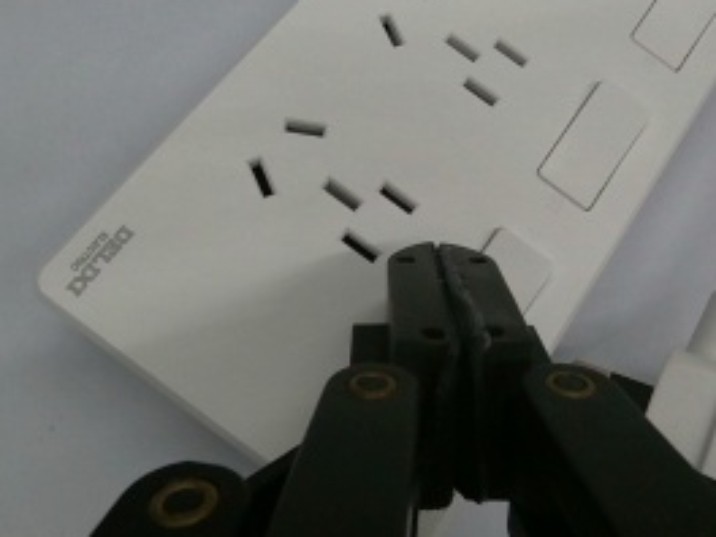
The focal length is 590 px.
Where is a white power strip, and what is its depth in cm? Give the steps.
Position in the image: (462, 104)
Opposite edges: (289, 14), (584, 295)
Apparent size = √((584 - 289)² + (295 - 14)²) = 407 px
True size ≈ 8.5 cm
Depth = focal length × true size / apparent size = 590 × 8.5 / 407 = 12.3 cm
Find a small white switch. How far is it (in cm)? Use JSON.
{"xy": [682, 14], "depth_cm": 14.0}
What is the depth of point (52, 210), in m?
0.131
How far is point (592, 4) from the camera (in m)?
0.136
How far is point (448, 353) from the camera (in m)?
0.079
